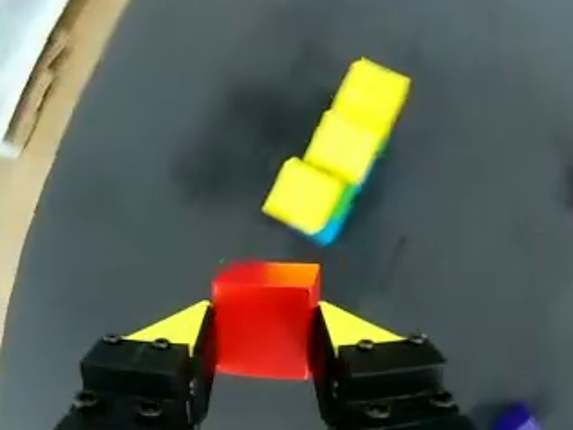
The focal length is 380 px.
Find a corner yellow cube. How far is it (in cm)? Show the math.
Location: (373, 93)
Endpoints: (341, 83), (398, 111)
Apparent size = sqrt((398 - 341)^2 + (111 - 83)^2) = 64 px
Actual size: about 3.4 cm
Distance = focal length * actual size / apparent size = 380 * 3.4 / 64 = 20.2 cm
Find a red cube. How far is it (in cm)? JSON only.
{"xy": [264, 300], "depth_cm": 10.9}
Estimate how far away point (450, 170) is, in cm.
25.9
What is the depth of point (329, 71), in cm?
29.9
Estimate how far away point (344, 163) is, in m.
0.20
